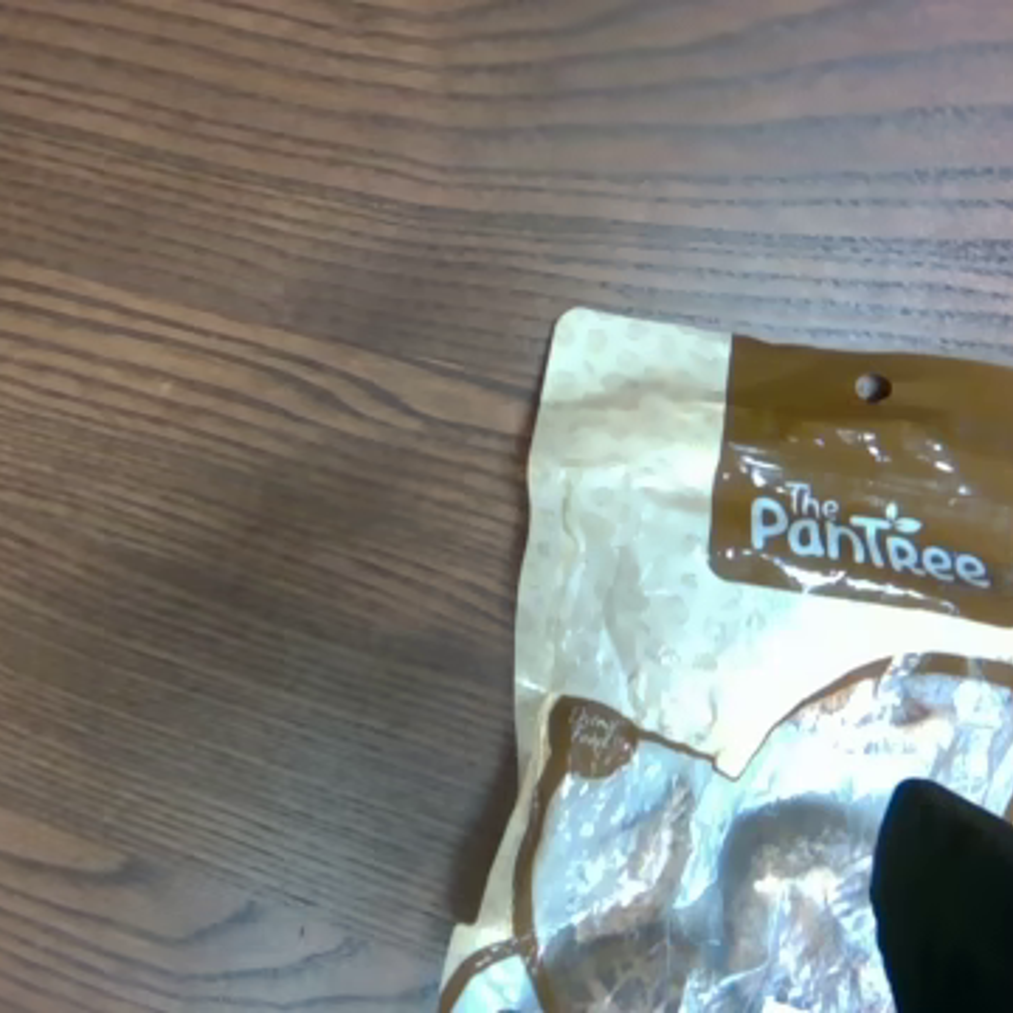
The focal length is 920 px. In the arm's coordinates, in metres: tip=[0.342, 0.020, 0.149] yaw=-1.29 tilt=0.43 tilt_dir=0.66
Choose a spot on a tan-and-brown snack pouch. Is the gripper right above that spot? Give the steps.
Tan-and-brown snack pouch: at (865, 547)
Spot straight below the gripper: (470, 601)
Error right in the picture: about 0.092 m
Error up in the picture: about 0.020 m
Picture right, in the arm's axes = (cos(yaw), sin(yaw)) = (cos(-1.29), sin(-1.29)) = (0.277, -0.961)
Picture up, in the arm's axes = (-sin(yaw), cos(yaw)) = (0.961, 0.277)
Move = error right * picture right + error up * picture up = 0.092 * (0.277, -0.961) + 0.020 * (0.961, 0.277) = (0.045, -0.083) m
Goal = tip + move = (0.342, 0.020) + (0.045, -0.083) = (0.387, -0.063) m
Distance to move = sqrt(0.045^2 + (-0.083)^2) = 0.094 m
Lined up (within 0.02 m)? 0.094 >= 0.02, so no
